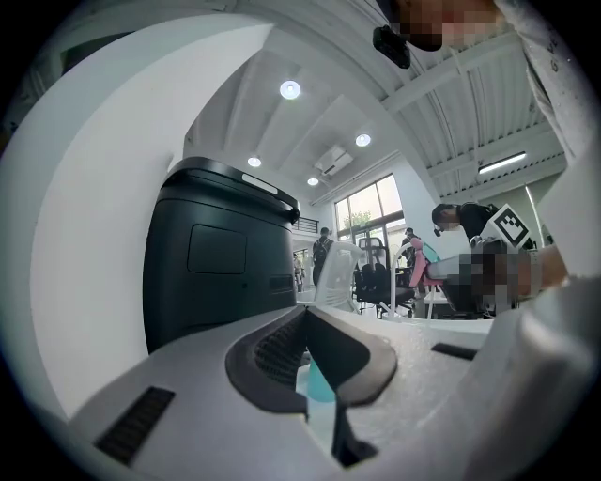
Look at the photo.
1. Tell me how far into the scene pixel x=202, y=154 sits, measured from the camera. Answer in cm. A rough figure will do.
421 cm
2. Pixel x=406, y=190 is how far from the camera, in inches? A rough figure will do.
150 in
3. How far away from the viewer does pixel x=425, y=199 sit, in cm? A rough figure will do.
328 cm
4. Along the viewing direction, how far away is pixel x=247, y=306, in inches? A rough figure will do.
14 in
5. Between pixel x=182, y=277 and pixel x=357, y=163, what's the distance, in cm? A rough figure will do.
594 cm
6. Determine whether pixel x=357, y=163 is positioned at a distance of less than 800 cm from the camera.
Yep
